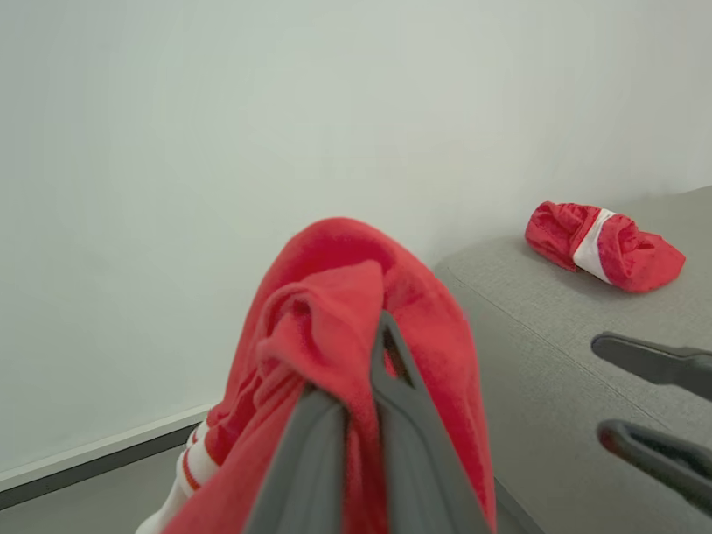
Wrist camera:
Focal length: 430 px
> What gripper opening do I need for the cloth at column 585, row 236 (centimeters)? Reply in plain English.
In reality, the cloth at column 585, row 236 is 8.7 centimeters wide.
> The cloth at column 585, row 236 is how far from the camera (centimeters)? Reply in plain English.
The range from the camera to the cloth at column 585, row 236 is 55.6 centimeters.
